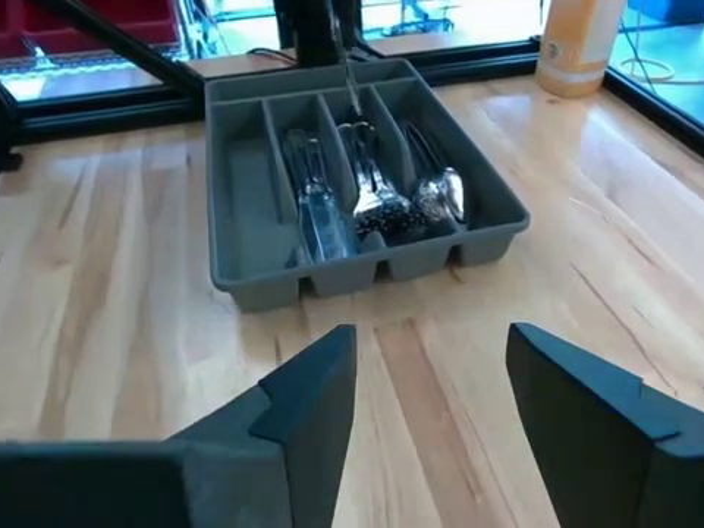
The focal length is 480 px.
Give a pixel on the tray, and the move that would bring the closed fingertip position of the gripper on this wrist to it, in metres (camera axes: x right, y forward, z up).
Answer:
(489, 233), offset (0.083, 0.241, 0.042)

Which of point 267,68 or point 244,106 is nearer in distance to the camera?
point 244,106

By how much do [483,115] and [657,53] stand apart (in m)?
2.953

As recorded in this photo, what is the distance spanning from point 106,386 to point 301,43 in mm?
428

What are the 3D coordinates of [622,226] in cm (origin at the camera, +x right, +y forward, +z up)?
(24.6, 41.1, 3.4)

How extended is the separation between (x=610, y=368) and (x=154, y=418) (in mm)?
297

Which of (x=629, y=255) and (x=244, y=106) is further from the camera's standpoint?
(x=244, y=106)

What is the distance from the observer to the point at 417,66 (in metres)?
0.640

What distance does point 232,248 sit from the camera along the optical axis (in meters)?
0.406

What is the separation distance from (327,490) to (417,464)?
218mm

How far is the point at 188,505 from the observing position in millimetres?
36

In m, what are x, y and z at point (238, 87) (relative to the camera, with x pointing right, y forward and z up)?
(-0.122, 0.527, 0.191)

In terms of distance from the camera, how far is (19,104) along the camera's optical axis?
56.9cm

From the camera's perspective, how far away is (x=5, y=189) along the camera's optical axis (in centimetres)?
50.1

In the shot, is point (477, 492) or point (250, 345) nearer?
point (477, 492)

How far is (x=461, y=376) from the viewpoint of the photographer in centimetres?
31.4

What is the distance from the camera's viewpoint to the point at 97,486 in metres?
0.036

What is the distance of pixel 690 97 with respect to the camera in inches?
91.49
